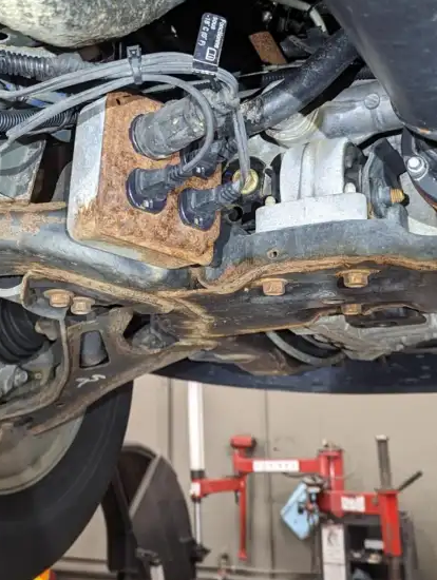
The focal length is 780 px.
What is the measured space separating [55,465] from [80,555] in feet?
13.2

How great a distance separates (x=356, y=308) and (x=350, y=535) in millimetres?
3262

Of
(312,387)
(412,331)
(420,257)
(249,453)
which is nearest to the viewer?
(420,257)

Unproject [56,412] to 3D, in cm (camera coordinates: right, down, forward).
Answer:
(-30, 22, 143)

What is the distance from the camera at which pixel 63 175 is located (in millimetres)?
985

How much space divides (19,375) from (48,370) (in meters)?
0.06

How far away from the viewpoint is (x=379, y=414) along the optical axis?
4691 millimetres

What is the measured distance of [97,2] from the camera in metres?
0.66

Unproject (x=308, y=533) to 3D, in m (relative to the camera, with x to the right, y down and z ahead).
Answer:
(0.50, 1.35, 4.52)

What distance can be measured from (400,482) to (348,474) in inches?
12.5

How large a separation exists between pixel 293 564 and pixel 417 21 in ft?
15.1

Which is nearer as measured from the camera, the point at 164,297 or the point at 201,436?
the point at 164,297

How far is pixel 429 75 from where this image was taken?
562 millimetres

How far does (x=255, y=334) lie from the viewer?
1.41 metres

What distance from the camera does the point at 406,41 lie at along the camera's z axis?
20.1 inches

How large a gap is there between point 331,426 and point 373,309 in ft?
12.7

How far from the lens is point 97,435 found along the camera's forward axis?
1.71 m

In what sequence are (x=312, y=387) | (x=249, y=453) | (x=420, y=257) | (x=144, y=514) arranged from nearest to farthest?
(x=420, y=257), (x=312, y=387), (x=144, y=514), (x=249, y=453)

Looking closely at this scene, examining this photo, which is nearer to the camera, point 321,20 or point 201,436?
point 321,20

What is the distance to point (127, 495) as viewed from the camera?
3763mm

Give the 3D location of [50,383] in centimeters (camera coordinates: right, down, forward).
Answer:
(-30, 17, 139)

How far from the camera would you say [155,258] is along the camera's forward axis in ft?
3.01

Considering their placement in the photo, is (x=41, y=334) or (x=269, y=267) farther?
(x=41, y=334)
